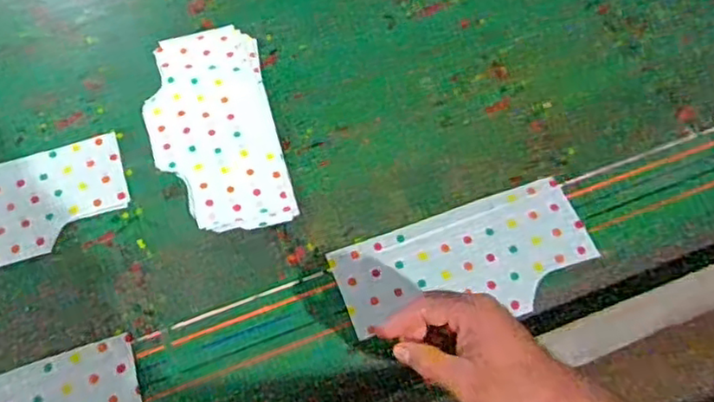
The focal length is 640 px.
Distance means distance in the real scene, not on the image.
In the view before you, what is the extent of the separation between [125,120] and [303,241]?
28.7 centimetres

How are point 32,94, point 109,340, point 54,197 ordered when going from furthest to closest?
point 32,94, point 54,197, point 109,340

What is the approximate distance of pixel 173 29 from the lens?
34.45 inches

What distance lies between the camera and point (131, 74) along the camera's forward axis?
83.4 centimetres

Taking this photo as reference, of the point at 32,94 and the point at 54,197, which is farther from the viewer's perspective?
the point at 32,94

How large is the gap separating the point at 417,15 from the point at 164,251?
0.475 m

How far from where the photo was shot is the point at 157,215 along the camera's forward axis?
746 millimetres

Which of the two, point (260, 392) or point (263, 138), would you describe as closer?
point (260, 392)

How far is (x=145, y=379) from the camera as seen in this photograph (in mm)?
668

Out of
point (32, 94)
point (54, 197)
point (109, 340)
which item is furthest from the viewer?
point (32, 94)

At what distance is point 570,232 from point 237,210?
387 millimetres

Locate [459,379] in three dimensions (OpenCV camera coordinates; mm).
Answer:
(80, 139, 522)

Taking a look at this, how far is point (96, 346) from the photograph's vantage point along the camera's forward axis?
67.8 cm

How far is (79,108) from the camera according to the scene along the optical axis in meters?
0.814

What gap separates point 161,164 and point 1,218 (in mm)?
198

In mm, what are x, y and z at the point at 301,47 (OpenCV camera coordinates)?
(-79, -217, 892)

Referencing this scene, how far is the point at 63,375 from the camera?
2.179 feet

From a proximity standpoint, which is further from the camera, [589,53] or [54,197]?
[589,53]

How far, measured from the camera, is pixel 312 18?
2.972 ft

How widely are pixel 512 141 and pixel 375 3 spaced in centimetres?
27.9

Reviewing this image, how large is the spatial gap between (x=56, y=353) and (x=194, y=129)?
30.0 cm

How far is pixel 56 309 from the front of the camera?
69.3 cm

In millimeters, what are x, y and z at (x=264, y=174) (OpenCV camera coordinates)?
(-112, -32, 764)
